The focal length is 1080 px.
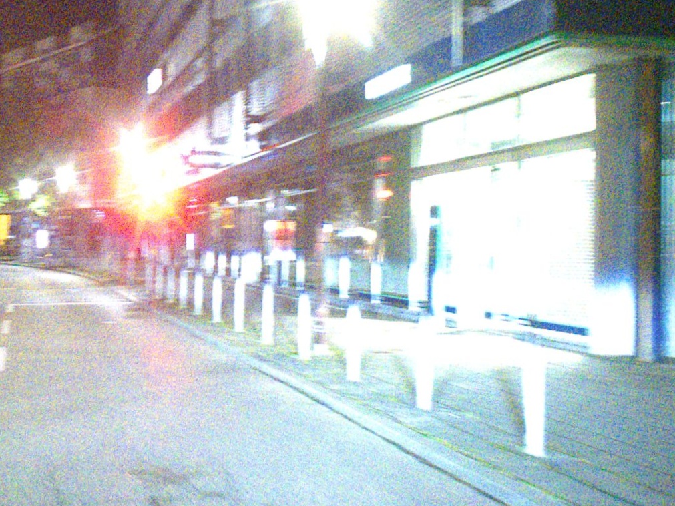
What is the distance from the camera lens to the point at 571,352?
1404cm

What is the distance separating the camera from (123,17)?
2426 inches

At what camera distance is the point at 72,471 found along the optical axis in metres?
7.18

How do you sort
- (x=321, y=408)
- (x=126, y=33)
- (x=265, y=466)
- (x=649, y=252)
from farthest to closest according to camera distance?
1. (x=126, y=33)
2. (x=649, y=252)
3. (x=321, y=408)
4. (x=265, y=466)

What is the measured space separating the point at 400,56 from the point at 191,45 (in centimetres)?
2167

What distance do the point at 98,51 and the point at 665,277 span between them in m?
65.6

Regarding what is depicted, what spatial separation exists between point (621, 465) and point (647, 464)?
18cm

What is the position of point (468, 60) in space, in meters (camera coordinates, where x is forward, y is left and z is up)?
(13.64, -1.64, 2.31)

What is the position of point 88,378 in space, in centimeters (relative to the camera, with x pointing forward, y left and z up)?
(1209, 282, -135)

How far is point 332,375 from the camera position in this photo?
11.5 metres

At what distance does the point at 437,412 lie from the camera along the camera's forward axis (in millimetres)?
8906

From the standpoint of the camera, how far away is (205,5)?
3440cm

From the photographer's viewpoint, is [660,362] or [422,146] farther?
[422,146]

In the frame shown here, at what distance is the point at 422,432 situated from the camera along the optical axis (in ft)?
26.5

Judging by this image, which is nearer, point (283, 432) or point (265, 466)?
point (265, 466)

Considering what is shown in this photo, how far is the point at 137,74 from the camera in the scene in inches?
2230

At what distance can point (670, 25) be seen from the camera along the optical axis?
39.2 feet

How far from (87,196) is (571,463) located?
67.3 metres

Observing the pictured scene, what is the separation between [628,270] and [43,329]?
10.2 m

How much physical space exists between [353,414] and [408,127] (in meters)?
11.7

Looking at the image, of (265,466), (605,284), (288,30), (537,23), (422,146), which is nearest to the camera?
(265,466)

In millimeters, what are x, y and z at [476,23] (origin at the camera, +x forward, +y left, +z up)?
(13737, -1764, 2785)

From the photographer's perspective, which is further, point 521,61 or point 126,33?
point 126,33
